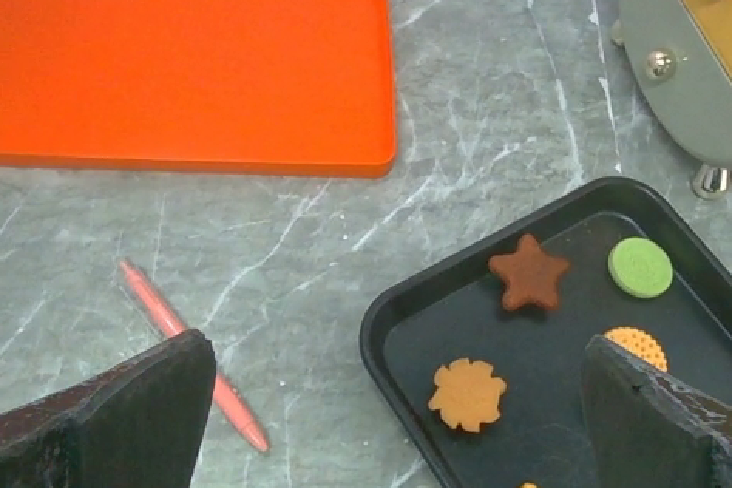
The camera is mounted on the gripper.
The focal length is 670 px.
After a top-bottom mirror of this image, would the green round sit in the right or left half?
right
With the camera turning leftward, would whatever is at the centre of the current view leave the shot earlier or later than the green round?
later
